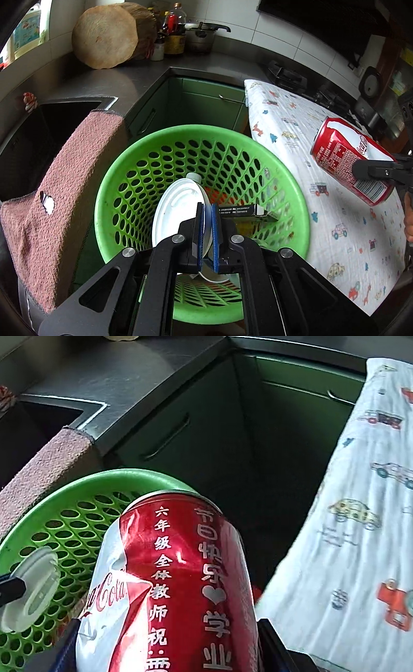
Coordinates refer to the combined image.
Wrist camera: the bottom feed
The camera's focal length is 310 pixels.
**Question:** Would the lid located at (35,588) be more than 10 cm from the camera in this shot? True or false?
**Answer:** True

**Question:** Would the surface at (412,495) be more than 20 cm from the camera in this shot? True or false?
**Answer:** True

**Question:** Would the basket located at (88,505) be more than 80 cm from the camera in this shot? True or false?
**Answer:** False

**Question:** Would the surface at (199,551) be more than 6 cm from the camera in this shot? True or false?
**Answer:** True

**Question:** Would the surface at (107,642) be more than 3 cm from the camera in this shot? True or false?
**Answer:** True

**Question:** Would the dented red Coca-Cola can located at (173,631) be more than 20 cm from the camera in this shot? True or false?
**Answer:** False

